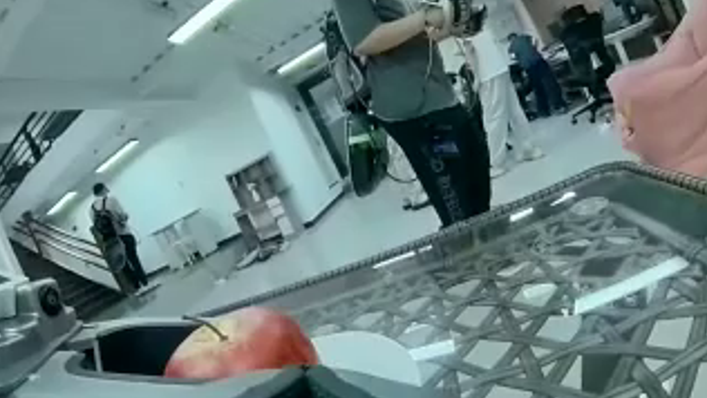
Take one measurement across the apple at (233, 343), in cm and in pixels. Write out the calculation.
Actual size ≈ 6.6 cm
Opposite edges: (174, 352), (305, 333)
Size in pixels = √((305 − 174)² + (352 − 333)²) = 132 px
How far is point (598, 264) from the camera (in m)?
0.179
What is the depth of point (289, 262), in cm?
357.0
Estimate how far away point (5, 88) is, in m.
2.559
